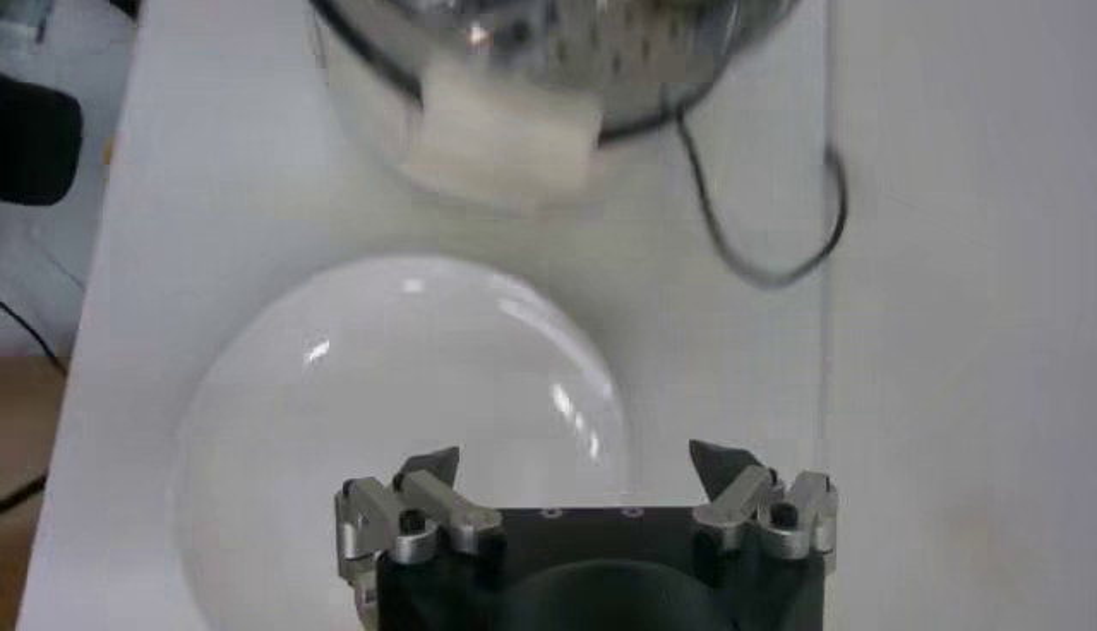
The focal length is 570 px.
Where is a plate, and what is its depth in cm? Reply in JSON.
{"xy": [413, 355], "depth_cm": 41.9}
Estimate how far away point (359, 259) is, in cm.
42.3
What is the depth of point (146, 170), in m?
0.391
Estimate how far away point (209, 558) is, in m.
0.363
